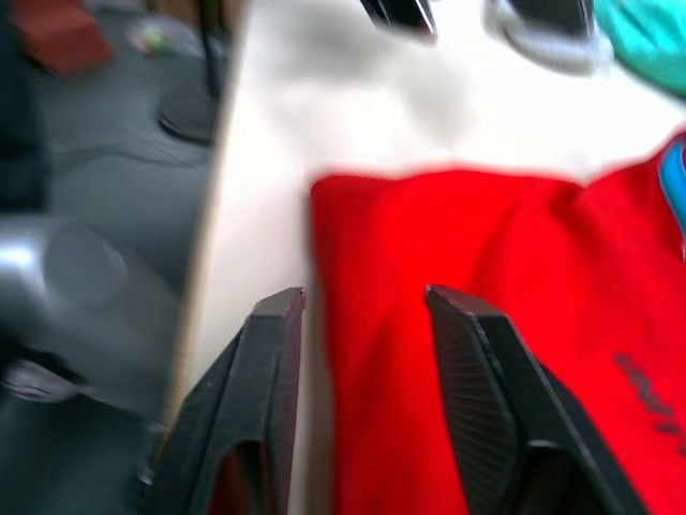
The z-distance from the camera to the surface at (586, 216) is 193 mm.
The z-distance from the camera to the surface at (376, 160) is 210 mm.
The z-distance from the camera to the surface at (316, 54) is 266 mm.
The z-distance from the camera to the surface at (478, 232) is 181 mm.
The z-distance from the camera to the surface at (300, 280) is 157 mm.
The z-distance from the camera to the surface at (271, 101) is 228 mm.
